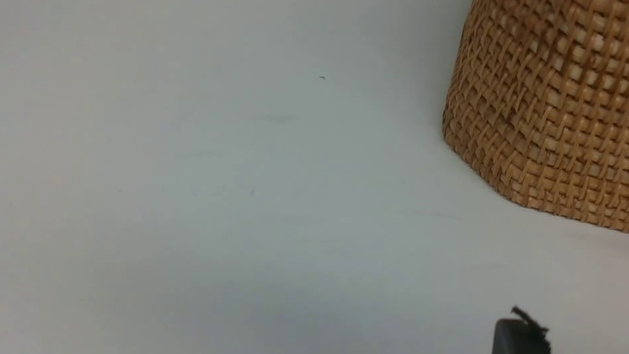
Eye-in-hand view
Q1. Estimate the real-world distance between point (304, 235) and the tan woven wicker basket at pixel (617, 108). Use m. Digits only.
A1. 0.150

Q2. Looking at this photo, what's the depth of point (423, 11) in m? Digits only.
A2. 0.453

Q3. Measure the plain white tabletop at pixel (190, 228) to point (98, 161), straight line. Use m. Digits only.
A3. 0.061

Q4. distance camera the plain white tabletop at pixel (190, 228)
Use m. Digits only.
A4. 0.269

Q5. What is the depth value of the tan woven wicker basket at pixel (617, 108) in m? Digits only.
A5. 0.261

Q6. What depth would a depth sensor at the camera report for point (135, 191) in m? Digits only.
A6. 0.281

